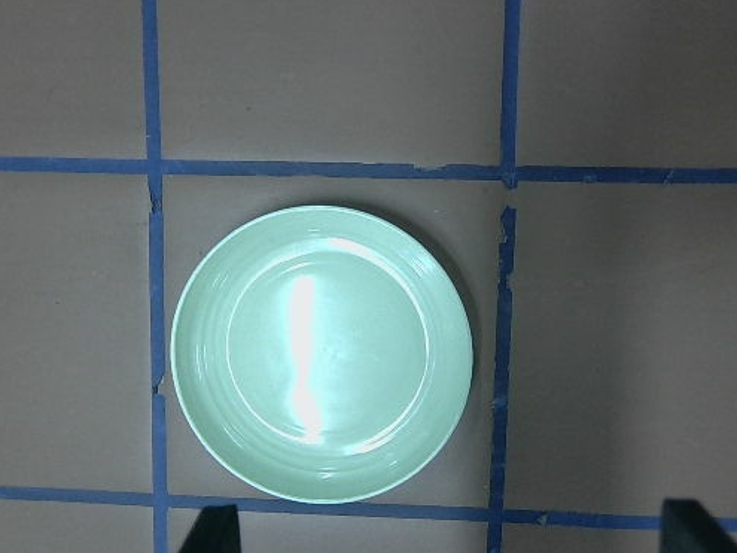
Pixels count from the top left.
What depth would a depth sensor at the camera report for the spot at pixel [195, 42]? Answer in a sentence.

As far as I can tell, the spot at pixel [195, 42] is 46.7 centimetres from the camera.

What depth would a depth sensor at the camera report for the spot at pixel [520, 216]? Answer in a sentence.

As far as I can tell, the spot at pixel [520, 216] is 46.3 centimetres from the camera.

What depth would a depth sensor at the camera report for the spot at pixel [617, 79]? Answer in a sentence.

As far as I can tell, the spot at pixel [617, 79] is 44.6 centimetres from the camera.

